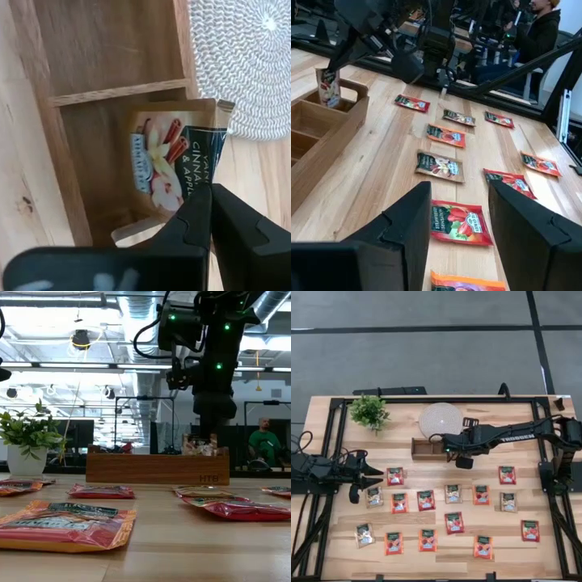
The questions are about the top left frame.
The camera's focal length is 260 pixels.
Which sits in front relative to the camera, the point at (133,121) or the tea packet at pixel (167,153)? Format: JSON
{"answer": "tea packet at pixel (167,153)"}
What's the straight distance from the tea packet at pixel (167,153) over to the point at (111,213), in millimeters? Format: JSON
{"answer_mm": 70}
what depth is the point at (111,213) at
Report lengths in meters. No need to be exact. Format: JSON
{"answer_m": 0.18}
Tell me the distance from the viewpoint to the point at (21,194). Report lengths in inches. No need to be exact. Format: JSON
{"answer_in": 6}
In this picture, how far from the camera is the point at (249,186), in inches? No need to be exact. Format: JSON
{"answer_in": 9}
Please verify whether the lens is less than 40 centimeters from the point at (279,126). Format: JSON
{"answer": true}
